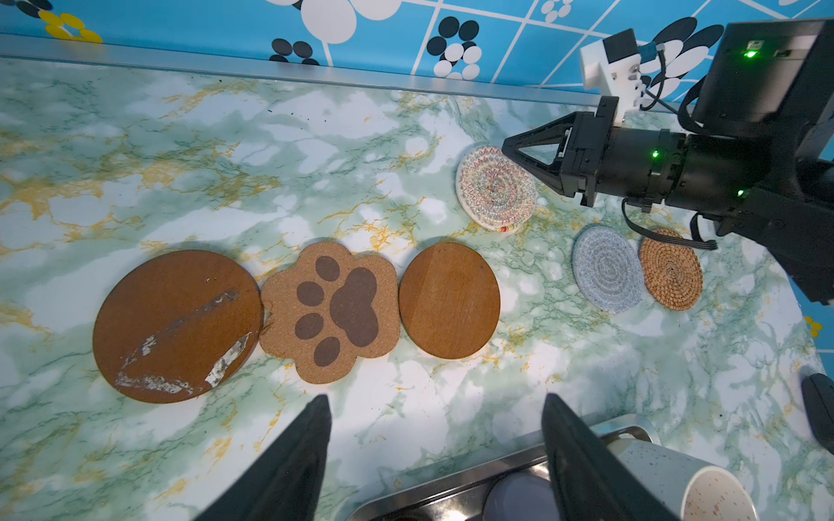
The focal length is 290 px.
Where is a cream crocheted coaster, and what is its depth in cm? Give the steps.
Location: (494, 192)
Edges: (460, 162), (528, 219)
Size in the image = √((528 - 460)² + (219 - 162)²) = 89 px
Real size ≈ 10.4 cm
Depth = focal length × real size / size in the image = 290 × 10.4 / 89 = 33.9 cm
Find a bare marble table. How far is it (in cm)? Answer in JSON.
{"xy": [135, 157], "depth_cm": 26.0}
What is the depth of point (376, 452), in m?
0.259
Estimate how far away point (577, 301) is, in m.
0.351
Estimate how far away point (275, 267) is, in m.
0.272
